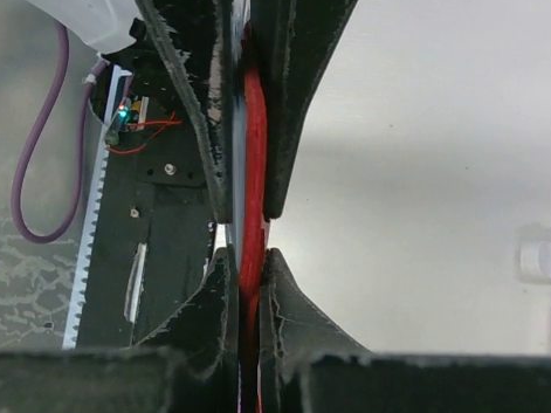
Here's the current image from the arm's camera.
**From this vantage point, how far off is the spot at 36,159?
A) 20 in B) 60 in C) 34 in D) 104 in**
A

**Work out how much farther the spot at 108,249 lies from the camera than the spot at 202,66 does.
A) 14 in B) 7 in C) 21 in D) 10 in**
A

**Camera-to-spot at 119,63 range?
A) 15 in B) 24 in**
A

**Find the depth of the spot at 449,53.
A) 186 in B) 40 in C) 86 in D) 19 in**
D

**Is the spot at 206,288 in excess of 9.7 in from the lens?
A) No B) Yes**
A

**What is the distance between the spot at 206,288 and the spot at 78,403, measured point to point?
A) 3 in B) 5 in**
A

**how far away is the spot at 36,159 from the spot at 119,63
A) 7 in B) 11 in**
A

